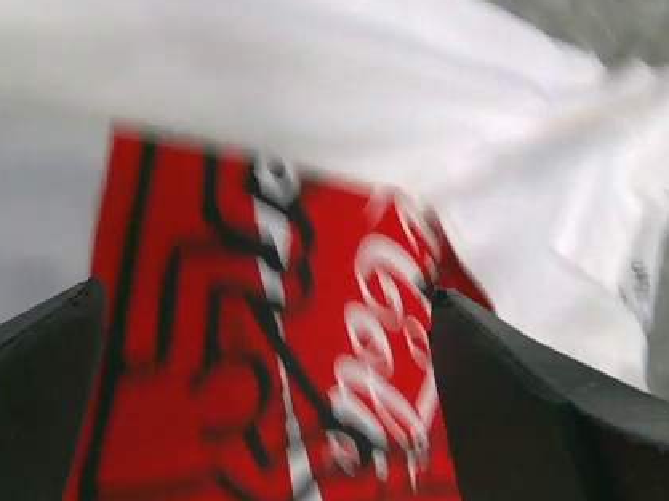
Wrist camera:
point 668,408 range from camera: 83 millimetres
depth order point 56,312 vs point 508,229 - farther: point 508,229
distance from camera to point 152,32: 198 millimetres
distance from camera to point 293,280: 255 millimetres
straight-line distance point 293,280 to point 573,96: 213 millimetres
point 573,96 depth value: 364 millimetres
